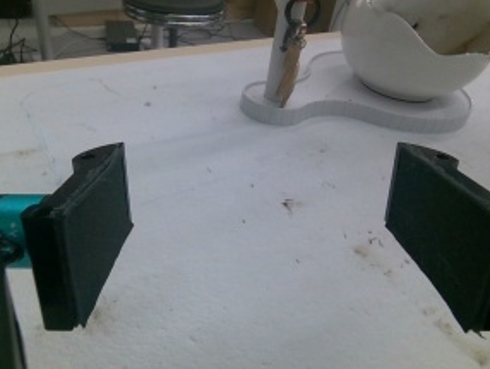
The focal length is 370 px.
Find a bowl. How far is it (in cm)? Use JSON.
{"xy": [413, 74], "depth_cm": 31.9}
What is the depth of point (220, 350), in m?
0.156
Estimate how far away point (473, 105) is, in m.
0.402
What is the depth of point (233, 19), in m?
2.862
